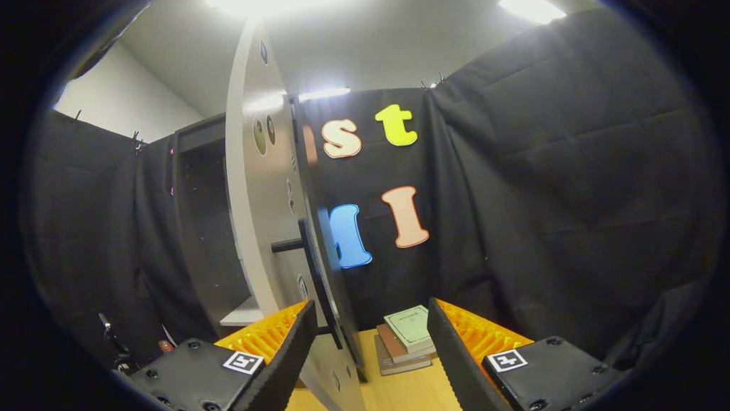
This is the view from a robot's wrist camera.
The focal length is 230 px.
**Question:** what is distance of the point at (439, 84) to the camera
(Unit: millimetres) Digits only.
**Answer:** 1061

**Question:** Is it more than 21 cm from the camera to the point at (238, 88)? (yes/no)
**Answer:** No

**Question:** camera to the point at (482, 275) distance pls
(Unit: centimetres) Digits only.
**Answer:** 85

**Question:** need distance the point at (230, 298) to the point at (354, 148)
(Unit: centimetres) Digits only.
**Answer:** 87

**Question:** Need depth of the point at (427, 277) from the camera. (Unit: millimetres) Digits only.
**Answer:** 937

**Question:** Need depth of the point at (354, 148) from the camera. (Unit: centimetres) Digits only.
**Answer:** 104

